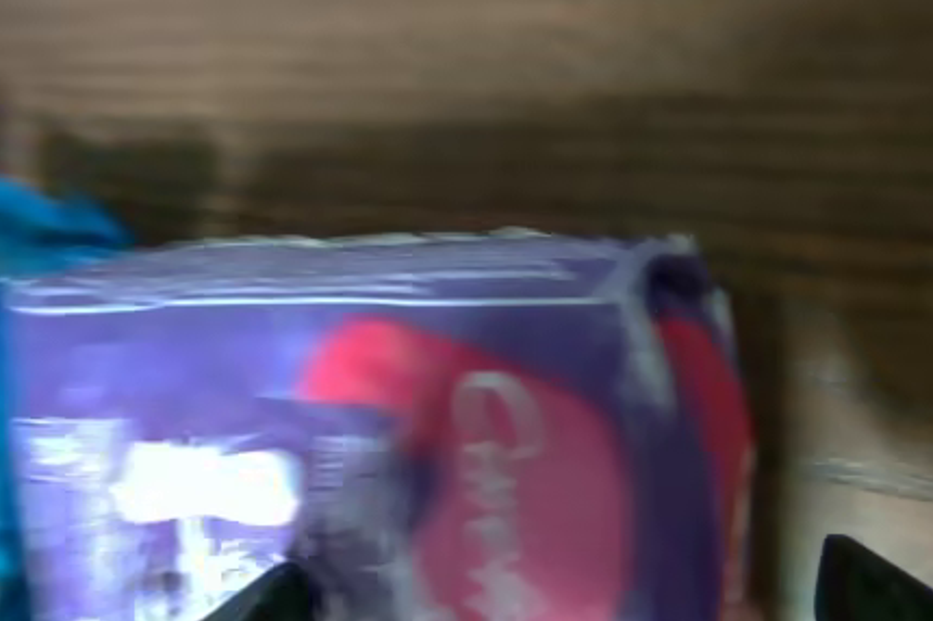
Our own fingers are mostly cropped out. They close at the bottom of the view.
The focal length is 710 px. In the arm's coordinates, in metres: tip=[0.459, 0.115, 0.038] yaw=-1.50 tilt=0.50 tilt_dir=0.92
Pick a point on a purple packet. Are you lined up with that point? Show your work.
Purple packet: pixel (402, 487)
Where the gripper would land: (543, 611)
Gap right in the picture ≈ -0.015 m
Gap up in the picture ≈ 0.019 m
Picture right, in the arm's axes = (cos(yaw), sin(yaw)) = (cos(-1.50), sin(-1.50)) = (0.071, -0.997)
Picture up, in the arm's axes = (-sin(yaw), cos(yaw)) = (0.997, 0.071)
Move = gap right × picture right + gap up × picture up = -0.015 × (0.071, -0.997) + 0.019 × (0.997, 0.071) = (0.018, 0.016) m
Target = tip + move = (0.459, 0.115) + (0.018, 0.016) = (0.477, 0.131) m
Distance to move = √(0.018² + 0.016²) = 0.024 m
Lined up (within 0.02 m)? 0.024 ≥ 0.02, so no
